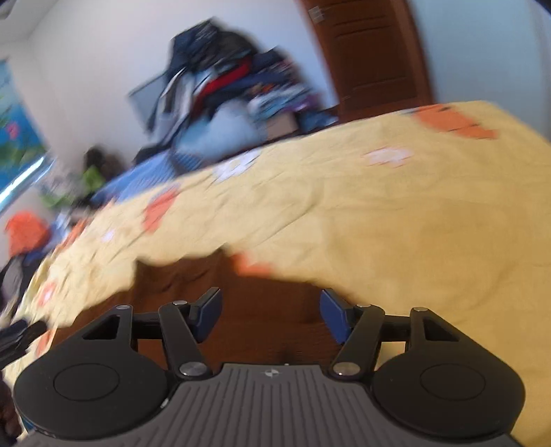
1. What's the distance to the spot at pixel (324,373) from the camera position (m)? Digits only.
0.06
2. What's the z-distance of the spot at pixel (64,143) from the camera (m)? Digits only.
2.04
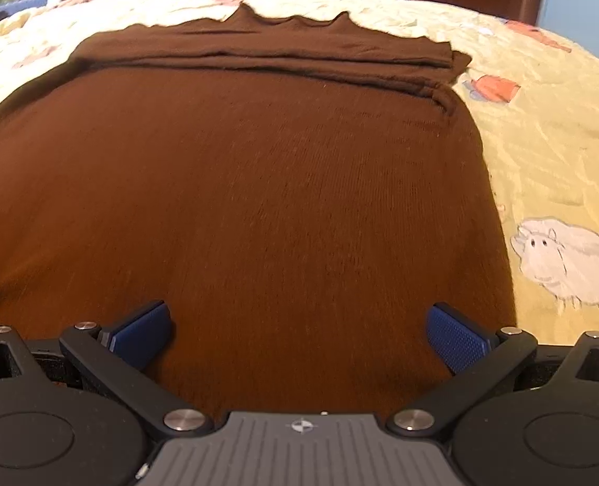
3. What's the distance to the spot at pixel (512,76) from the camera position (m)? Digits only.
0.37
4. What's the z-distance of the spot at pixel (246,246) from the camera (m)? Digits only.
0.17
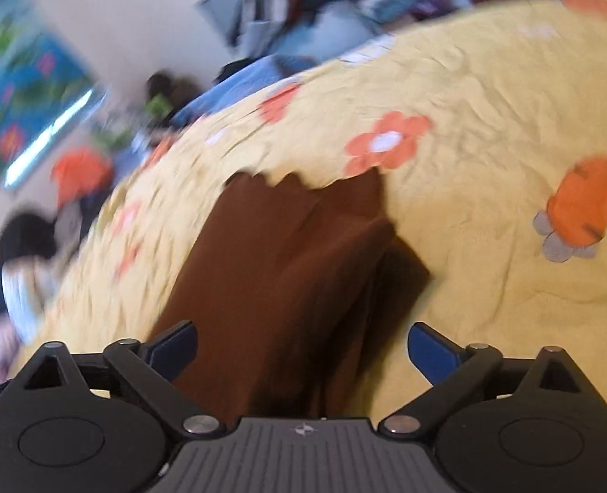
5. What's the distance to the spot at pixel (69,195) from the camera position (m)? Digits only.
1.35
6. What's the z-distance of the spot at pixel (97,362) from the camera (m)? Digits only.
0.08
